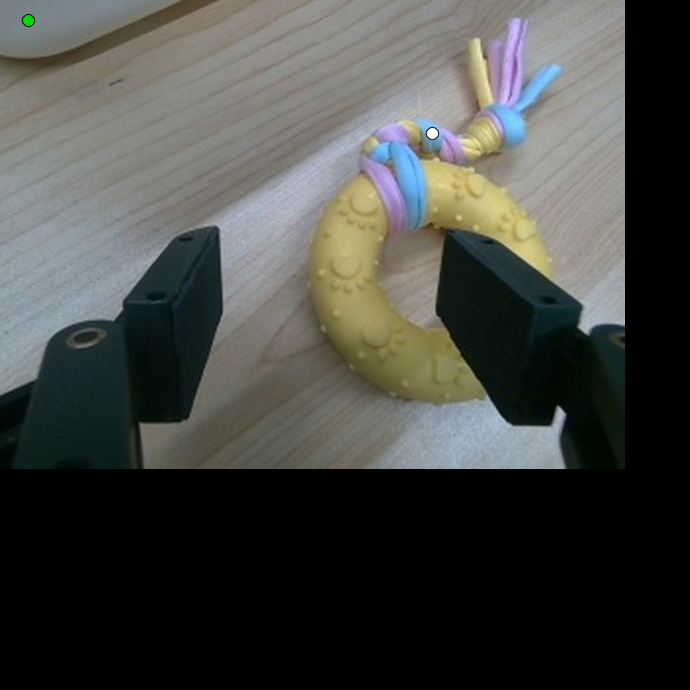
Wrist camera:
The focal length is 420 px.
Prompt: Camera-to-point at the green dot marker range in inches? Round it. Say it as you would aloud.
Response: Five inches.

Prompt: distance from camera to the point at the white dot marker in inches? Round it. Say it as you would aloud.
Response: Five inches.

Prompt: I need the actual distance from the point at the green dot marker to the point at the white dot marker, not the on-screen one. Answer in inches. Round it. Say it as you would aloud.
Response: Five inches.

